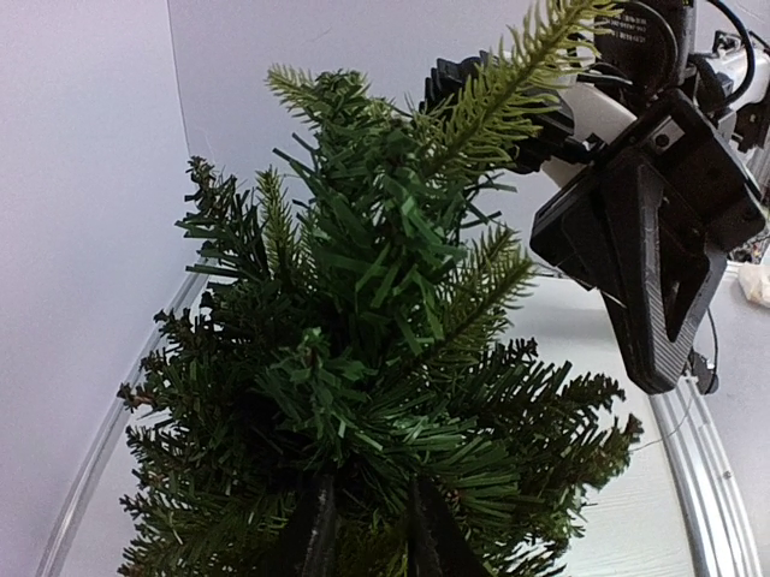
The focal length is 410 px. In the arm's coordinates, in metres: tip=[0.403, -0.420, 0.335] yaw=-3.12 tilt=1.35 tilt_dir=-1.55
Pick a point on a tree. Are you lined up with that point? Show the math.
Tree: at (335, 325)
Spot straight below the gripper: (372, 507)
Error right in the picture ≈ -0.009 m
Error up in the picture ≈ 0.035 m
Picture right, in the arm's axes = (cos(yaw), sin(yaw)) = (cos(-3.12), sin(-3.12)) = (-1.000, -0.022)
Picture up, in the arm's axes = (-sin(yaw), cos(yaw)) = (0.022, -1.000)
Move = error right · picture right + error up · picture up = -0.009 · (-1.000, -0.022) + 0.035 · (0.022, -1.000) = (0.010, -0.035) m
New position = tip + move = (0.403, -0.420) + (0.010, -0.035) = (0.413, -0.455) m
Length of the move = √(0.010² + (-0.035)²) = 0.036 m
Lined up (within 0.02 m)? 0.036 ≥ 0.02, so no
